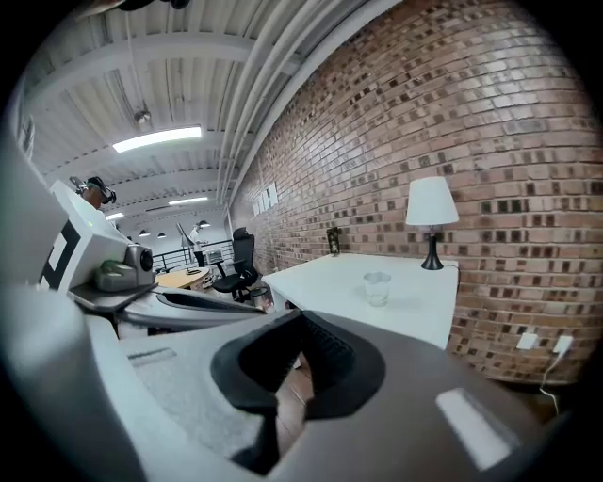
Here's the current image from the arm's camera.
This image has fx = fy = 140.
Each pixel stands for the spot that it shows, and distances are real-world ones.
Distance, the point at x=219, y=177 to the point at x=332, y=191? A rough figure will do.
roughly 332 cm

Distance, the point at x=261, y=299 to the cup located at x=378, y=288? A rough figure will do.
roughly 169 cm

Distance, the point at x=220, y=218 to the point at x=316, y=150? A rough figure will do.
roughly 452 cm

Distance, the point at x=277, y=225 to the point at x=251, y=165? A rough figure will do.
roughly 151 cm

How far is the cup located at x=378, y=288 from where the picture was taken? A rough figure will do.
32 cm from the camera.

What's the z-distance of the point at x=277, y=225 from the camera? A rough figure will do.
195 cm.

